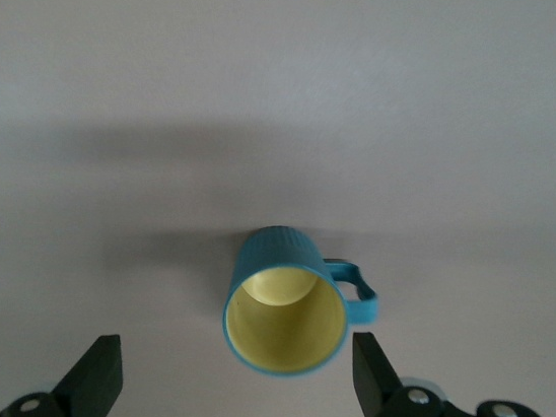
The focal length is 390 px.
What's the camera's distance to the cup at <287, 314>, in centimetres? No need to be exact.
~34 cm.
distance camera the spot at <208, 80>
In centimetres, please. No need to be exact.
~30 cm.
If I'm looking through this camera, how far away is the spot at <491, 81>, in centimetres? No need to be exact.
~32 cm.
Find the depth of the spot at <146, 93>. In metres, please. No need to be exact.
~0.30 m.
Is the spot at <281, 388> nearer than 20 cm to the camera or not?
No.
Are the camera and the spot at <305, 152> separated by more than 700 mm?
No.
